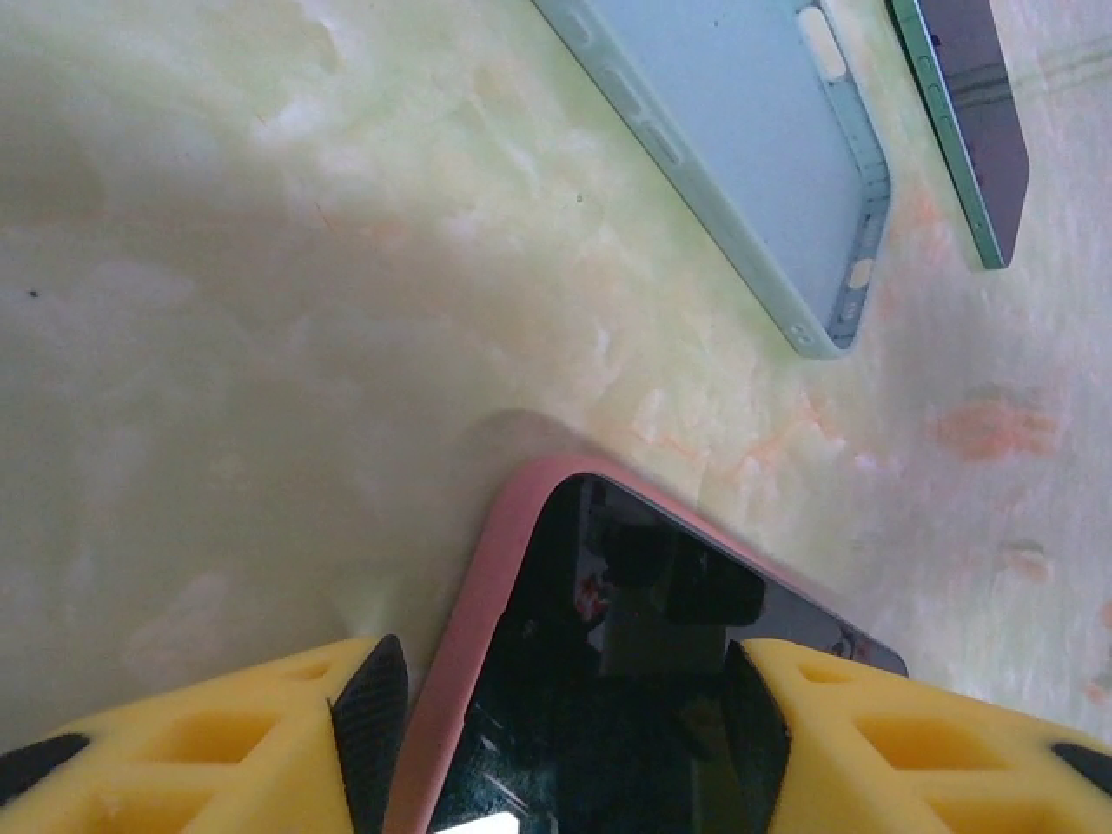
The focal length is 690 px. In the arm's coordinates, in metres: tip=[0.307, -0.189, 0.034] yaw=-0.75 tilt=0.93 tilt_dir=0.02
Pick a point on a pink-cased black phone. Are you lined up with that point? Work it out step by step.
Pink-cased black phone: pixel (600, 711)
Going straight down, the gripper lands at: (518, 618)
Offset right in the image ≈ 0.019 m
Offset up in the image ≈ -0.018 m
Image right, in the arm's axes = (cos(yaw), sin(yaw)) = (cos(-0.75), sin(-0.75)) = (0.732, -0.682)
Image up, in the arm's axes = (-sin(yaw), cos(yaw)) = (0.682, 0.732)
Move = offset right × image right + offset up × image up = 0.019 × (0.732, -0.682) + (-0.018) × (0.682, 0.732) = (0.002, -0.026) m
New position = tip + move = (0.307, -0.189) + (0.002, -0.026) = (0.309, -0.215) m
Length of the move = √(0.002² + (-0.026)²) = 0.026 m
Lined up (within 0.02 m)? 0.026 ≥ 0.02, so no
